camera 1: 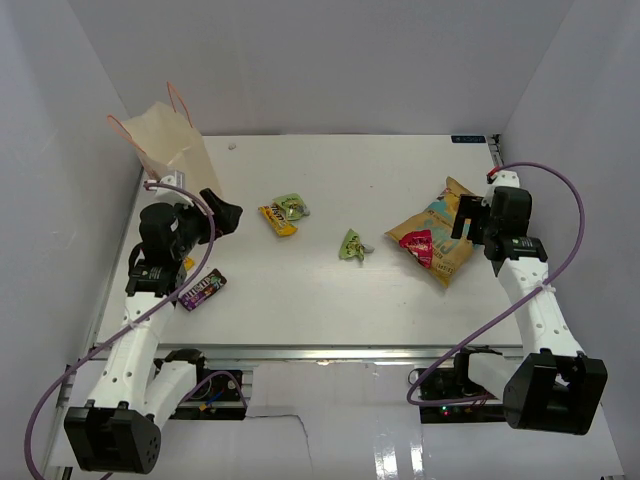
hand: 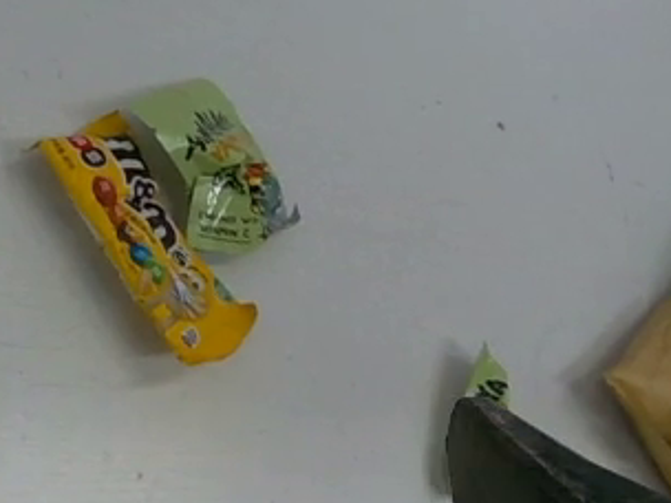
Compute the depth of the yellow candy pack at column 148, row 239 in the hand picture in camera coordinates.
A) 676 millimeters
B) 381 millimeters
B
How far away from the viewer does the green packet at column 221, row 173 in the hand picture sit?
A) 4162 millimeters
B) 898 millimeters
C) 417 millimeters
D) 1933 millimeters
C
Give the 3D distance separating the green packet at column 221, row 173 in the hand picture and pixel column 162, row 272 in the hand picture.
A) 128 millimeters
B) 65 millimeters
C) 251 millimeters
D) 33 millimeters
B
